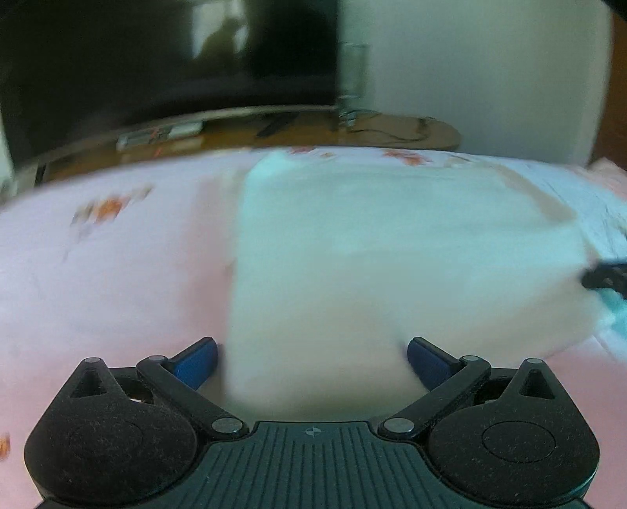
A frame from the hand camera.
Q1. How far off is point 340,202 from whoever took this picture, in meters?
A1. Somewhere near 0.240 m.

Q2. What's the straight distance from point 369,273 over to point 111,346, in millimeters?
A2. roughly 153 mm

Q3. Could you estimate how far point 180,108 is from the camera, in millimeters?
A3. 645 mm from the camera.

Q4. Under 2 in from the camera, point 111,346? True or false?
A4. False

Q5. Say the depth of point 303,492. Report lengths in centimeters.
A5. Point 303,492 sits about 4.2 cm away.

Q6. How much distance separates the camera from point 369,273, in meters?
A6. Looks like 0.173 m.

